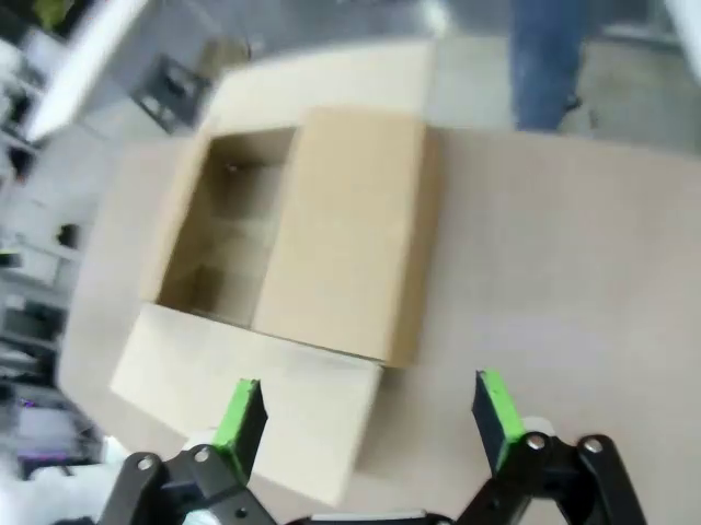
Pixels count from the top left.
Prompt: Please verify whether the lens is less than 0.2 m from the box at pixel column 351, row 230.
Response: no

Prompt: Please verify whether the lens is less than 0.4 m from pixel column 153, row 148.
Response: no

Prompt: Please verify whether the lens is less than 1.2 m from pixel column 182, row 48.
Response: no

Prompt: Please verify whether the lens is less than 5 m from pixel column 288, row 39.
Response: yes

Prompt: Please verify whether the lens is less than 0.25 m from pixel column 337, row 73.
Response: no

